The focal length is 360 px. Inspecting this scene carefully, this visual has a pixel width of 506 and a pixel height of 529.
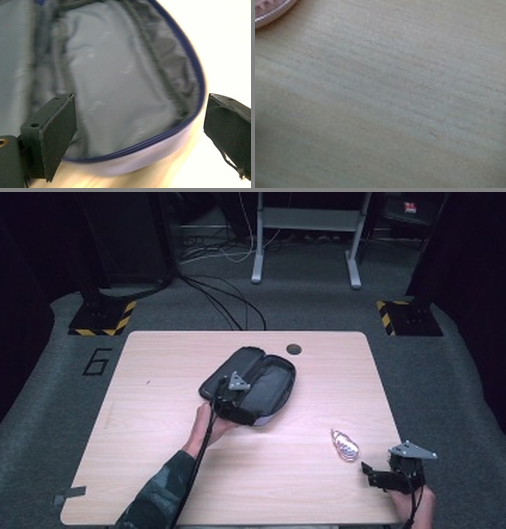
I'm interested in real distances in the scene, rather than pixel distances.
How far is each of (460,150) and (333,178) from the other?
35 millimetres

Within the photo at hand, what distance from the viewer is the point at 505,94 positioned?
0.11 meters

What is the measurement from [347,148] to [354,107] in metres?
0.01

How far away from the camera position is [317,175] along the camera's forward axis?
0.10 meters

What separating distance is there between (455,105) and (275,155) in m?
0.05

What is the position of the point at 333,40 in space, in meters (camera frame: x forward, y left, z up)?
(0.113, 0.015, 0.017)

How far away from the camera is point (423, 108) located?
10.6 cm

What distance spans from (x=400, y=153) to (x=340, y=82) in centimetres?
2.7

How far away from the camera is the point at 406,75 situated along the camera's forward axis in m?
0.11

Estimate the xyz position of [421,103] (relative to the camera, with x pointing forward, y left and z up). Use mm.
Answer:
(107, -12, -3)

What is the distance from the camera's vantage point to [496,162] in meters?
0.10

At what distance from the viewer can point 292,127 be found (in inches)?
4.02

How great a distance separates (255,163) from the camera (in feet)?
0.32

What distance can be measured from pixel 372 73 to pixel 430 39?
0.073ft

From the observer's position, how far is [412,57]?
11.2 cm

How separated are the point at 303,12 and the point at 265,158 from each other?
4.8cm

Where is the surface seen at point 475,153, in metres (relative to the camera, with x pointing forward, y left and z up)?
(0.102, -0.026, -0.016)

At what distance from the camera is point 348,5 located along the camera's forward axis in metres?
0.12
